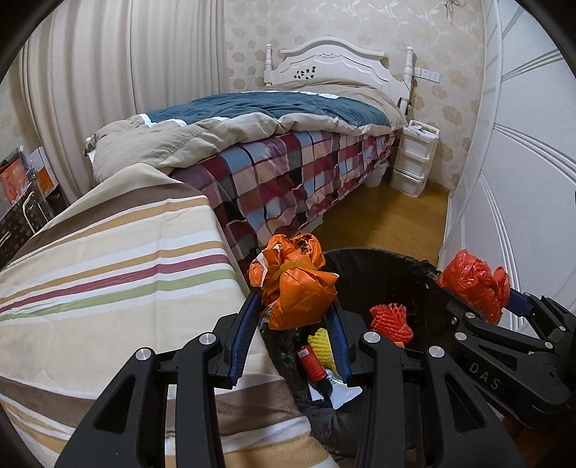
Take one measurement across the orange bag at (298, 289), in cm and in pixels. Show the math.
Actual span ≈ 5.0 cm
Opposite edges: (275, 235), (313, 323)
Apparent span = √((313 − 275)² + (323 − 235)²) = 96 px
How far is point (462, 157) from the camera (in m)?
1.364
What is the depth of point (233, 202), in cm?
50.4
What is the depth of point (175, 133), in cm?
36.8
